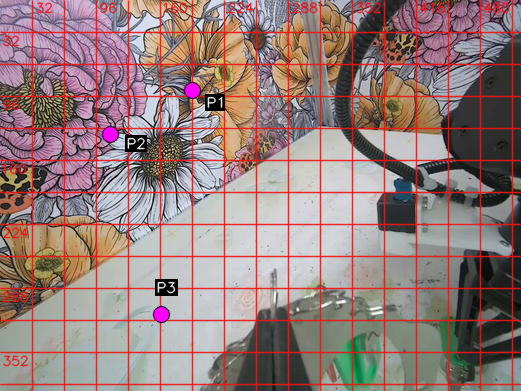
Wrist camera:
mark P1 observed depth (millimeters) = 614
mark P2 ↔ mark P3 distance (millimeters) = 354
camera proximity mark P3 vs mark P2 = mark P3
